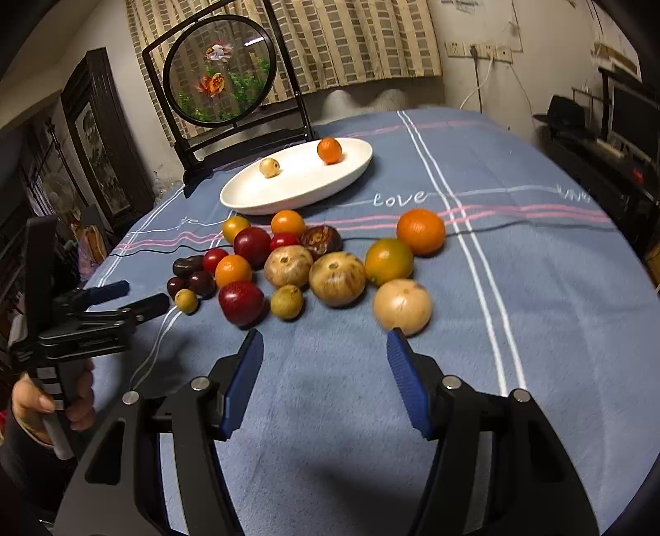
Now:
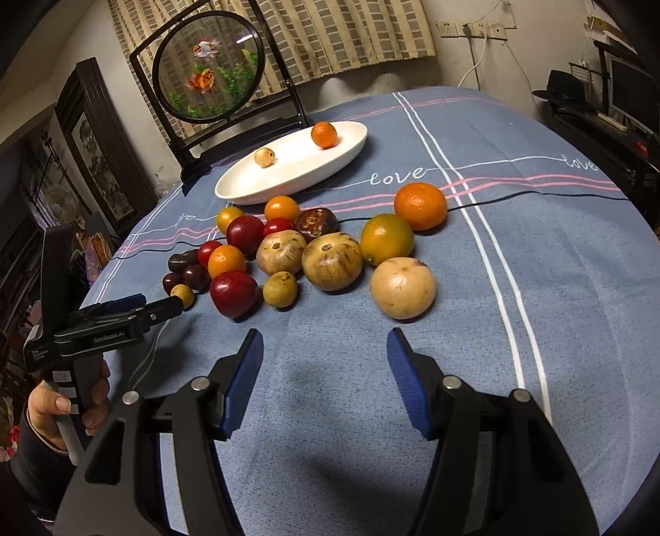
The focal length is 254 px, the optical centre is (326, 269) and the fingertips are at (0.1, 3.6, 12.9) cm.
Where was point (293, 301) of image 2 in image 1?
[299, 313]
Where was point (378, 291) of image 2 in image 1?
[380, 310]
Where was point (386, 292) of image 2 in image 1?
[388, 311]
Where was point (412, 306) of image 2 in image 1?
[410, 325]
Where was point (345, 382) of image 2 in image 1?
[348, 390]
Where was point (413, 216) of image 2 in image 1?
[414, 241]
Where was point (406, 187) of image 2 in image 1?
[409, 213]
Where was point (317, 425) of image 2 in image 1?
[322, 428]
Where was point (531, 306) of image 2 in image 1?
[517, 329]
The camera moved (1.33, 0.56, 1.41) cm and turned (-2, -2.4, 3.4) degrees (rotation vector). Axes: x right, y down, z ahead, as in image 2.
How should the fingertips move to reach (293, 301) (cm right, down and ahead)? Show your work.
In image 1: (299, 313)
Lens distortion: small
With the camera's turn undone = (299, 313) rotated by (2, 2.4, -3.4) degrees = (312, 305)
Shift in x = 312 − 293 = 19 px
Pixels from centre = 312 − 326 = -14 px
Depth = (focal length × move right − pixels from centre × move ahead) / shift = (254 × 1.33 − (-14) × 1.41) / 19 = (337.82 − (-19.74)) / 19 = 357.56 / 19 = 18.8 cm
Right of the camera = (x − centre x) × depth / focal length = (293 − 326) × 18.8 / 254 = -2.4 cm
Down from the camera = (y − centre y) × depth / focal length = (301 − 269) × 18.8 / 254 = 2.4 cm
From the fingertips = (right, down, depth) − fingertips = (-2.4, 2.4, 18.8) − (0.1, 3.6, 12.9) = (-2.5, -1.2, 5.9) cm
Between the fingers? no
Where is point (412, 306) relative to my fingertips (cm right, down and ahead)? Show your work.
In image 1: (410, 325)
Lens distortion: too large to triangulate
Estimated depth ≈ 13.9 cm
Right of the camera ≈ 4.9 cm
Down from the camera ≈ 2.2 cm
From the fingertips = (right, down, depth) − fingertips = (4.9, 2.2, 13.9) − (0.1, 3.6, 12.9) = (4.8, -1.4, 1.0) cm
Between the fingers? maybe
